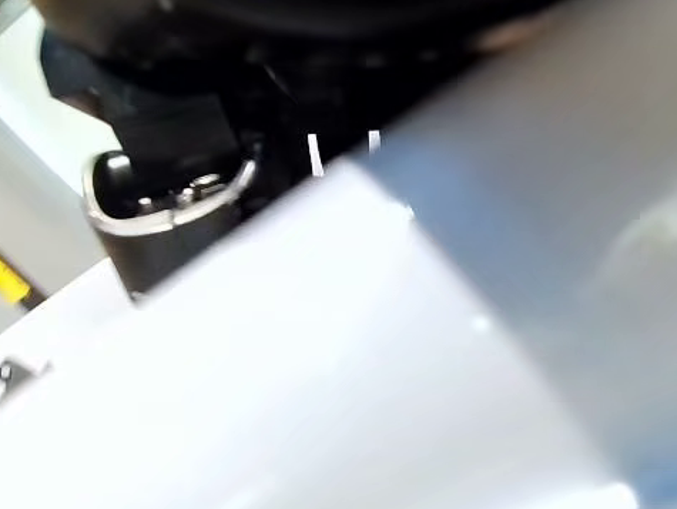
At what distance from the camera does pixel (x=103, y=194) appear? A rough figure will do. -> 82 mm
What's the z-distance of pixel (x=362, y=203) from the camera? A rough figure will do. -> 65 mm
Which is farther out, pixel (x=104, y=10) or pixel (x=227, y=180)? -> pixel (x=227, y=180)
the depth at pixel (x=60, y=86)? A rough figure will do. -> 68 mm
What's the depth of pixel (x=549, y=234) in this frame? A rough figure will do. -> 44 mm
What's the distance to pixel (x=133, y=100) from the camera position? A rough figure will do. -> 67 mm
